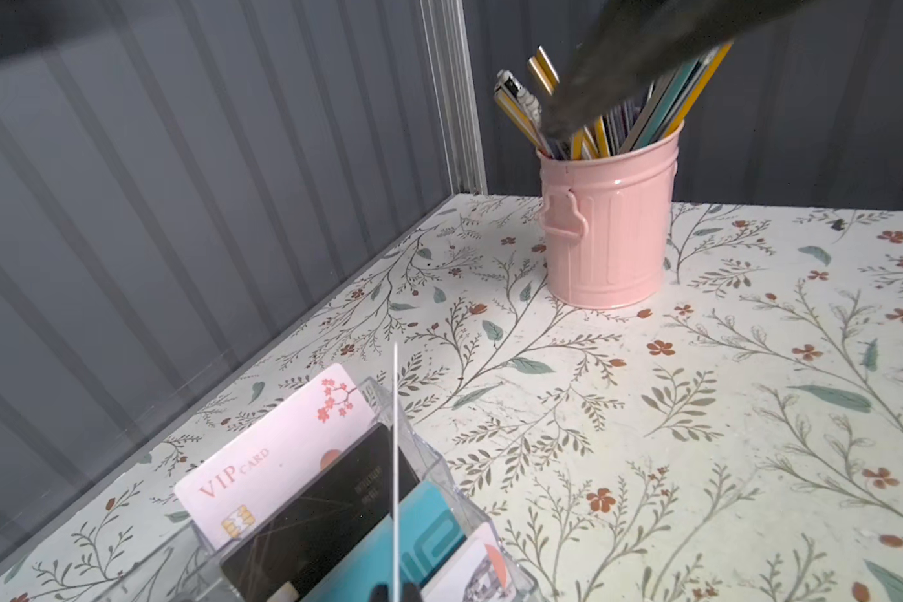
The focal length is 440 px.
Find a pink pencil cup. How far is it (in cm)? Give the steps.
Position in the image: (609, 196)
Opposite edges: (609, 157), (609, 308)
Span in pixels = 308 - 157 = 151 px
Actual span: about 11.0 cm
Depth = focal length * actual span / span in pixels = 440 * 11.0 / 151 = 32.1 cm
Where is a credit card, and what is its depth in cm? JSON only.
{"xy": [290, 551], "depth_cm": 18.0}
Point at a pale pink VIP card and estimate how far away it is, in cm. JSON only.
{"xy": [239, 487], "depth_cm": 18.9}
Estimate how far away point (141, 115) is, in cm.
35.9
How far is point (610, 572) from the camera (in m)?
0.217
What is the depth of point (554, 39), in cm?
48.8
